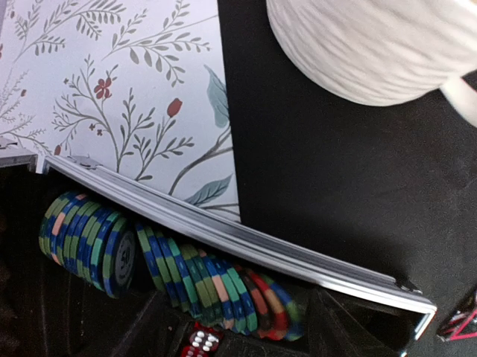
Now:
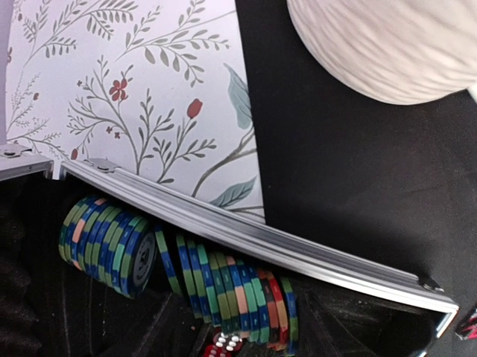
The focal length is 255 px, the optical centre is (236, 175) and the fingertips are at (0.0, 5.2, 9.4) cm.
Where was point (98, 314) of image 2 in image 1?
[76, 313]
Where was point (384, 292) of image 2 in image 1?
[360, 291]
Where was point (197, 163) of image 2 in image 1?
[175, 161]
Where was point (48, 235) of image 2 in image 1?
[29, 228]
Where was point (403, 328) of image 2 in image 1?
[382, 330]
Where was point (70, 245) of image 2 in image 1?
[49, 237]
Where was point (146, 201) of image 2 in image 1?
[127, 197]
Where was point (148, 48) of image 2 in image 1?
[133, 49]
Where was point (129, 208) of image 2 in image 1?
[108, 203]
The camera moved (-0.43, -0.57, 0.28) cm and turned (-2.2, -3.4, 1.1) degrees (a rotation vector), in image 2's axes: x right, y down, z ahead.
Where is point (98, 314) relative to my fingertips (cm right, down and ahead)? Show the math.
Same point in image 1: (76, 313)
Lens distortion: too large to triangulate
Depth by eye: about 13.2 cm
Right of the camera: about -9.0 cm
Down from the camera: about 9.1 cm
Offset = (right, down, depth) - fingertips = (-9.0, 9.1, 13.2) - (0.0, 5.2, 9.4) = (-9.0, 3.9, 3.8) cm
Between the fingers? no
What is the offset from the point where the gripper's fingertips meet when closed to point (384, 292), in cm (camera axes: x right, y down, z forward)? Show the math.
Same point in image 1: (360, 291)
Lens distortion: too large to triangulate
Depth by eye: about 8.5 cm
Right of the camera: about 6.1 cm
Down from the camera: about 4.9 cm
Offset = (right, down, depth) - fingertips = (6.1, 4.9, 8.5) - (0.0, 5.2, 9.4) = (6.1, -0.3, -0.9) cm
Between the fingers? no
